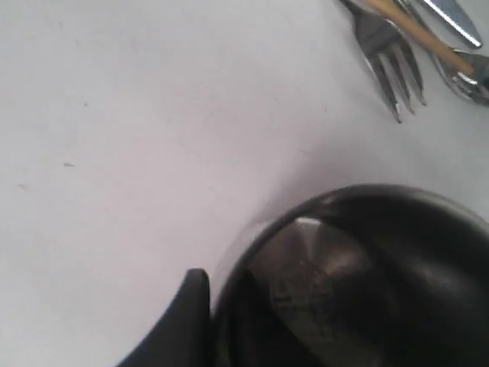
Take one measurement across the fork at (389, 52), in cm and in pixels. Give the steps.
Physical span ~ 2.1 cm
Opposite edges: (368, 62), (407, 44)
Span in the image = sqrt((407 - 368)**2 + (62 - 44)**2) = 43 px
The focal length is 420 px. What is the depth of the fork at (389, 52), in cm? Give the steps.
Distance = focal length * physical span / span in the image = 420 * 2.1 / 43 = 20.5 cm
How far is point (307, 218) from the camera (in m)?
0.172
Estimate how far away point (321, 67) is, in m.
0.195
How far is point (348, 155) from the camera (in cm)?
19.0
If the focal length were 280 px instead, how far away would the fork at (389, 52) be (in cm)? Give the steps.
Distance = focal length * physical span / span in the image = 280 * 2.1 / 43 = 13.7 cm
